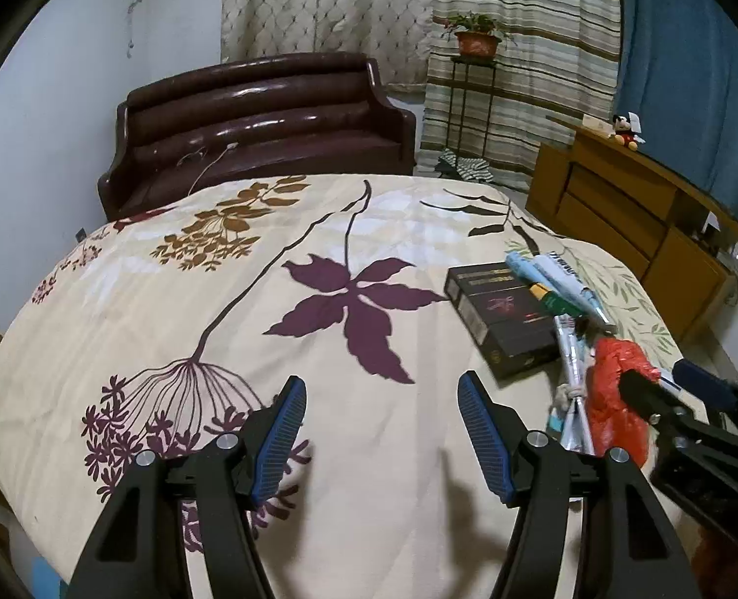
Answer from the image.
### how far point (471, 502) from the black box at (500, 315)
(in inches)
Roughly 4.6 inches

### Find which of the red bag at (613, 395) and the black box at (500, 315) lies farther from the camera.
The black box

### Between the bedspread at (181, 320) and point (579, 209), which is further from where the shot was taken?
Point (579, 209)

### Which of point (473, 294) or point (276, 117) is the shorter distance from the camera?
Point (473, 294)

